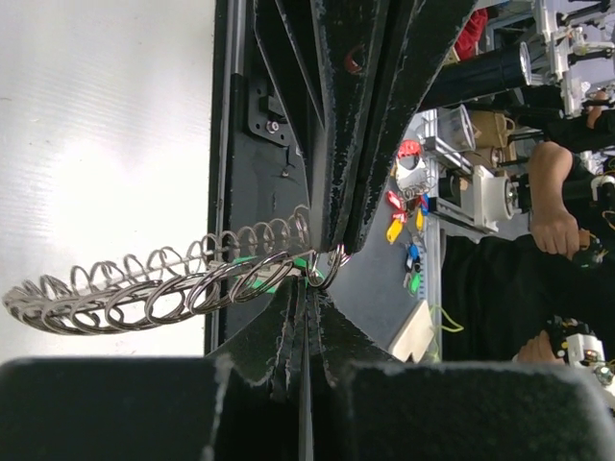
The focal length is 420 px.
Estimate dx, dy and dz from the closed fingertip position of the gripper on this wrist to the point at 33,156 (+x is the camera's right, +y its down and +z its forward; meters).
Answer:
(-0.185, -0.070, 0.131)

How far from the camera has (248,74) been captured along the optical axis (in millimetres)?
447

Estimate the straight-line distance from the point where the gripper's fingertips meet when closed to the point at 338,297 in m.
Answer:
0.418

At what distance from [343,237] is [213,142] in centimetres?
31.7

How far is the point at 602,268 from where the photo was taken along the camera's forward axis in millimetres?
909

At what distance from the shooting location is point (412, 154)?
77.2 centimetres

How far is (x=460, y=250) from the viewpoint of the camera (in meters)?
1.043

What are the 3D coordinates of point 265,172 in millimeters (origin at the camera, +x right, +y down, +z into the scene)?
(-46, -64, 462)

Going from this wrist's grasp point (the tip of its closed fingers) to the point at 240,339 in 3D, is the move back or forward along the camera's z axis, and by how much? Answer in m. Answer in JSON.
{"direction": "back", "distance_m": 0.060}

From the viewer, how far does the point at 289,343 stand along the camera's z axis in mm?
87

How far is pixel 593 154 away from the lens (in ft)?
10.277

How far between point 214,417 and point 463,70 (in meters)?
0.775

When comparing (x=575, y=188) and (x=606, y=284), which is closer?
(x=606, y=284)

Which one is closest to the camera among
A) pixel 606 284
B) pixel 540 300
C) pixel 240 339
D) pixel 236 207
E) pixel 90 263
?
pixel 240 339

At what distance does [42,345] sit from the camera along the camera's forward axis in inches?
10.90

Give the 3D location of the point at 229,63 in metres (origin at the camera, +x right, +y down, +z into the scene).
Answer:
(-0.081, -0.172, 0.431)

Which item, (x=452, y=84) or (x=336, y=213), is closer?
(x=336, y=213)

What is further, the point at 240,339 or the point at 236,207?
the point at 236,207

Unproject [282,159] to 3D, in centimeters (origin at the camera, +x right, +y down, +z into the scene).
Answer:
(-2.9, -8.2, 48.6)

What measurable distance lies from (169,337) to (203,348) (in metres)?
0.038

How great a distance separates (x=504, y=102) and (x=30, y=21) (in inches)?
123.73

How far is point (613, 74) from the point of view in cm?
317.3

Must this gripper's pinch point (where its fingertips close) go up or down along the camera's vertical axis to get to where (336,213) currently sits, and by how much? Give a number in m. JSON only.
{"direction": "up", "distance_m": 0.024}

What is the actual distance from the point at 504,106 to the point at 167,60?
3.090 metres

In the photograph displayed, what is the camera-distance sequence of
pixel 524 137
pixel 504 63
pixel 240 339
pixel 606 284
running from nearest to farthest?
pixel 240 339 → pixel 504 63 → pixel 606 284 → pixel 524 137

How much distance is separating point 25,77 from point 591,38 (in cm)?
366.6

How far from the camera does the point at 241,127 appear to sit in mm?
438
